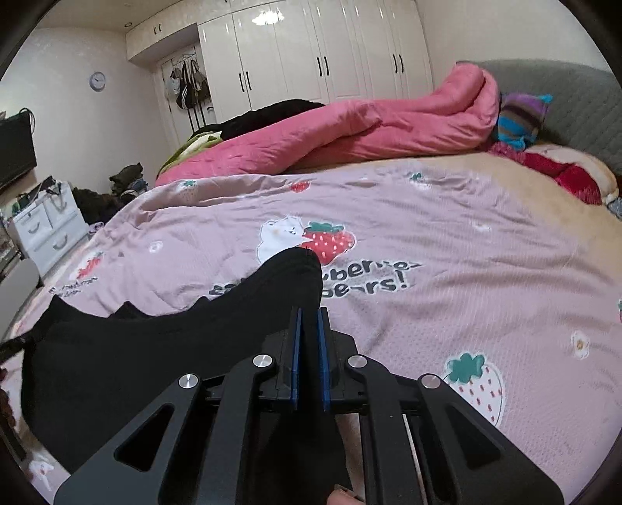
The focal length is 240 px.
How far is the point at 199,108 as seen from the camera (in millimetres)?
2395

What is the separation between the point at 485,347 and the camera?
15.2cm

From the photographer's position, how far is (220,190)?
1.839 ft

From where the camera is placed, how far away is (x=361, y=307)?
22.2 cm

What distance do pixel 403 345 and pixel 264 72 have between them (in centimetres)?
257.5

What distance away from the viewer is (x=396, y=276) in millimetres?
247

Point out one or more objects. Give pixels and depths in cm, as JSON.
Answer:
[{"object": "pink quilt", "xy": [369, 128], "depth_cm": 74.7}]

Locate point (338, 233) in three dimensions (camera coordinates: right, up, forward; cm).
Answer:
(4.2, 3.2, 34.7)

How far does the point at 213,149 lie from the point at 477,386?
3.102ft

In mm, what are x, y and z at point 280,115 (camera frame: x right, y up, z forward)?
(-112, 544, 810)

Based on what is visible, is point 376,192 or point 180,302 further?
point 376,192

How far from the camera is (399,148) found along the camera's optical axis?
71.0 cm

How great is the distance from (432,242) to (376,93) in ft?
7.920

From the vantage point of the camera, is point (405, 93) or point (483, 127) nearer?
point (483, 127)

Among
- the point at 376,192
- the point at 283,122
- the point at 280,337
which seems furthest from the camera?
the point at 283,122

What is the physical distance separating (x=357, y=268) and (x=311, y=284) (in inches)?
5.02

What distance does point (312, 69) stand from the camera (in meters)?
1.834

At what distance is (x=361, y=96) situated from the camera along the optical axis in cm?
199.8
